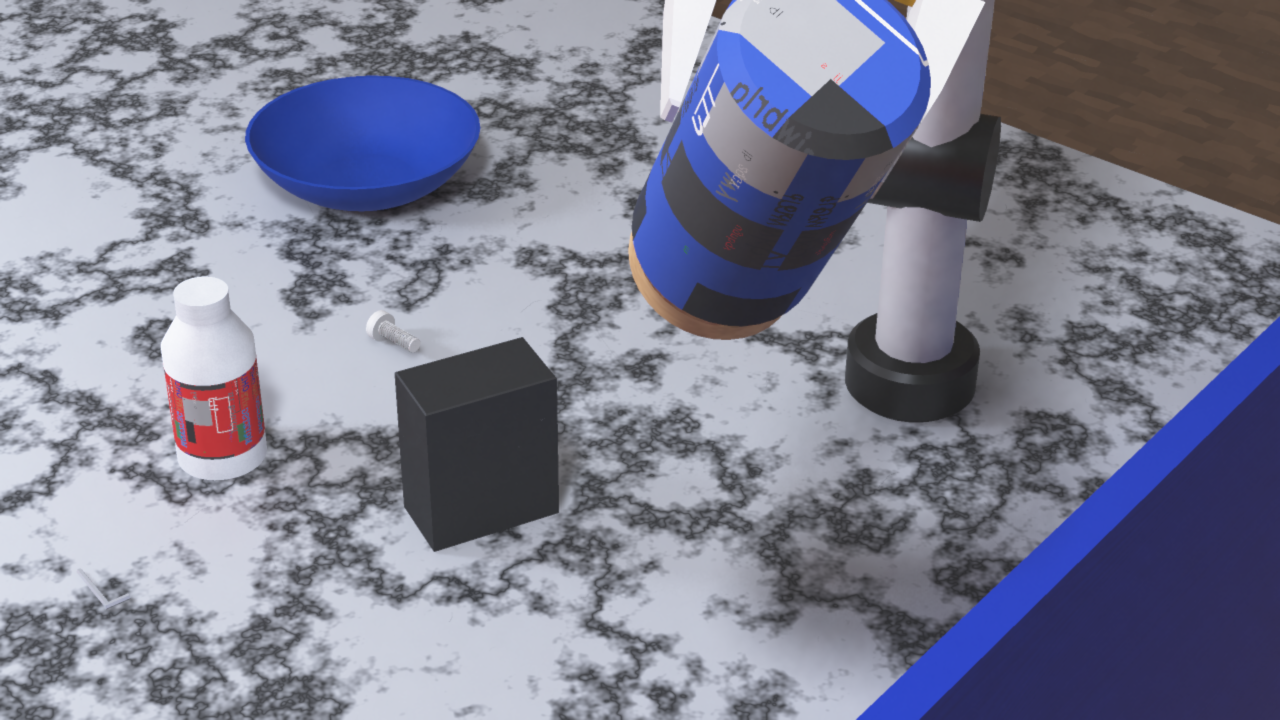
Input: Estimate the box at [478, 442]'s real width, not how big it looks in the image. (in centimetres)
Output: Roughly 9 centimetres.
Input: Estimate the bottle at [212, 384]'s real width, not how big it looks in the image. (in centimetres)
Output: Roughly 5 centimetres.
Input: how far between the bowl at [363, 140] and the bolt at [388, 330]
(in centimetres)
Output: Roughly 26 centimetres.
